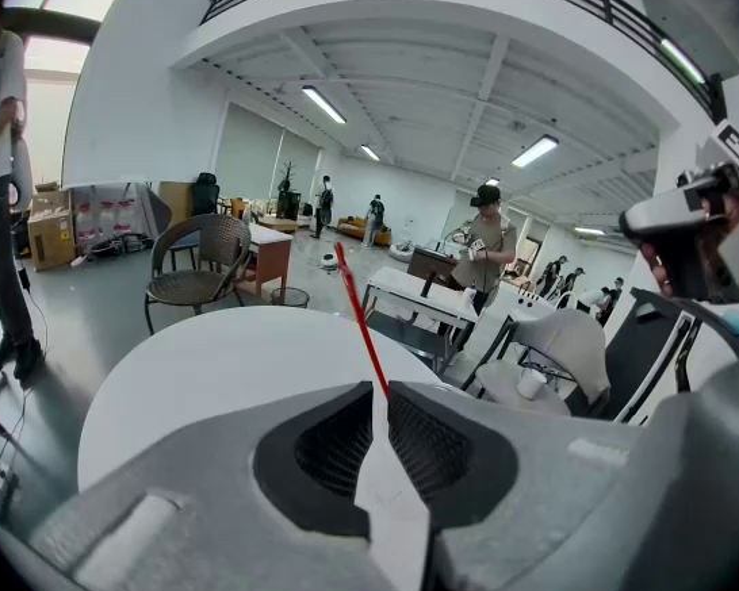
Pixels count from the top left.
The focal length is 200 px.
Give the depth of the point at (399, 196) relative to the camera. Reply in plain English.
It's about 15.6 ft away.

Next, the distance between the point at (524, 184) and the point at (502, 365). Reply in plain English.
They're about 16.2 ft apart.

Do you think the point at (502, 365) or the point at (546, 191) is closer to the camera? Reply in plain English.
The point at (502, 365).

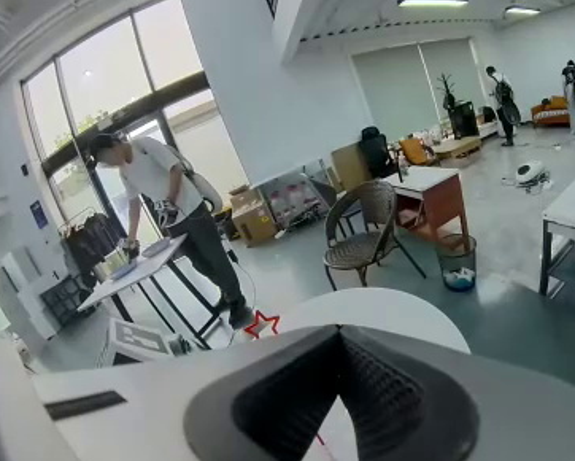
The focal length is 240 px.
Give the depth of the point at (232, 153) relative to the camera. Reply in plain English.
It's about 13.1 ft away.

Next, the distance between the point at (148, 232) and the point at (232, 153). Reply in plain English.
They're about 6.8 ft apart.

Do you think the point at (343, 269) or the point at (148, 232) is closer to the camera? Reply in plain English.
The point at (343, 269).

